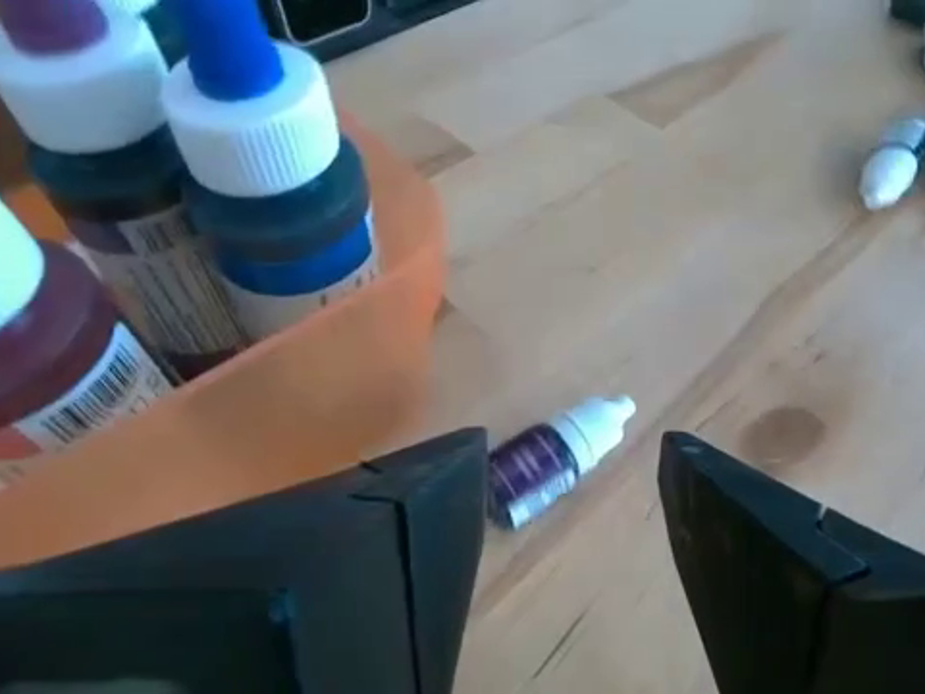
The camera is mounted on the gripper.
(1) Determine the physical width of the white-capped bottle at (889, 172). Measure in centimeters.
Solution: about 1.8cm
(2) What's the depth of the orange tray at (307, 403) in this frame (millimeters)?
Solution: about 133mm
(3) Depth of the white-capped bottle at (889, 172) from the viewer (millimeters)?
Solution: about 232mm
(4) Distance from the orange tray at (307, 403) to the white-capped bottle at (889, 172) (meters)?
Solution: about 0.221m
